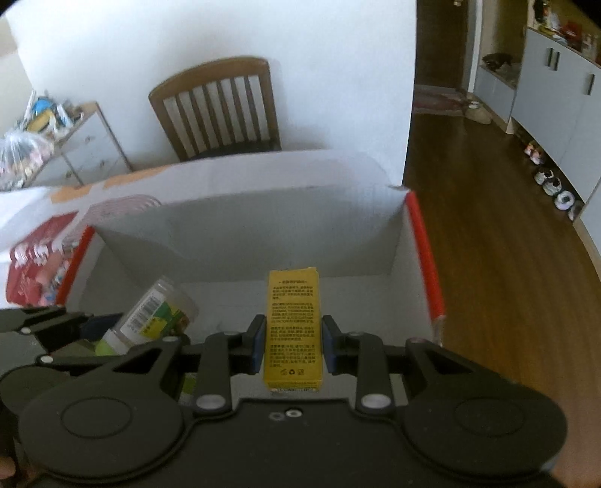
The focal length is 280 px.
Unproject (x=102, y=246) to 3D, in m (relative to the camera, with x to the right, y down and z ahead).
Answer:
(-0.184, -0.009, 0.222)

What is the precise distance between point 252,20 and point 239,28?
5.4 cm

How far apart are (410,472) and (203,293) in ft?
0.863

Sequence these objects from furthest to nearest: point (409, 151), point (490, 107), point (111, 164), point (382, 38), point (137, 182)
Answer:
point (490, 107)
point (409, 151)
point (111, 164)
point (382, 38)
point (137, 182)

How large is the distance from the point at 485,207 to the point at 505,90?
1237 mm

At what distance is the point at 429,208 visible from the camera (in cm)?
127.3

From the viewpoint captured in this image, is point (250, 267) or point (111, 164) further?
point (111, 164)

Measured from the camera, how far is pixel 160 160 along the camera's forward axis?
112.6 cm

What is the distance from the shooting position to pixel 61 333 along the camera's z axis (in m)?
0.131

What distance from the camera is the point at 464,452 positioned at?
0.036 metres

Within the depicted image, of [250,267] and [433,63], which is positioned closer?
[250,267]

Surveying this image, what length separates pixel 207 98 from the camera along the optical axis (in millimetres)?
894

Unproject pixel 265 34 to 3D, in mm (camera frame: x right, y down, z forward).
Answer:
(-98, -741, 714)

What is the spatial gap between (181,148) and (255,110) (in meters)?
0.336

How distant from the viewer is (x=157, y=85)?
77.8 centimetres

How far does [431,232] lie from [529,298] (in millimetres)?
586

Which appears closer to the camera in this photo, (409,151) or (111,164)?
(111,164)

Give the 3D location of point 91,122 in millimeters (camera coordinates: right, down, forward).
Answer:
(-842, -553, 830)

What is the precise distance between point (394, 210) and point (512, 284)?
3.969 ft

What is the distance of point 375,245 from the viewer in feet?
0.735

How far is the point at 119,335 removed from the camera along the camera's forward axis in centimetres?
15.2

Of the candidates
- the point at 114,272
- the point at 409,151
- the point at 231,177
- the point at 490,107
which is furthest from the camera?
the point at 490,107

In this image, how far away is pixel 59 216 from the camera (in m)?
0.421
